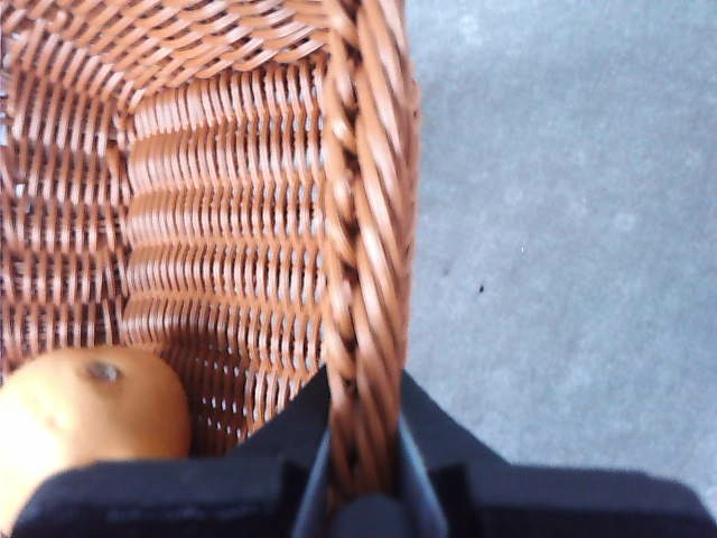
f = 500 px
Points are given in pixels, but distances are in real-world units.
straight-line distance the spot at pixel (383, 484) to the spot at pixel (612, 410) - 21.3 cm
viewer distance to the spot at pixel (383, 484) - 9.6 cm
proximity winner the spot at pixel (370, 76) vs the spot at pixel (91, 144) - The spot at pixel (370, 76)
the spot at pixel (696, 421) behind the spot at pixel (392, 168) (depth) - 15.8 cm
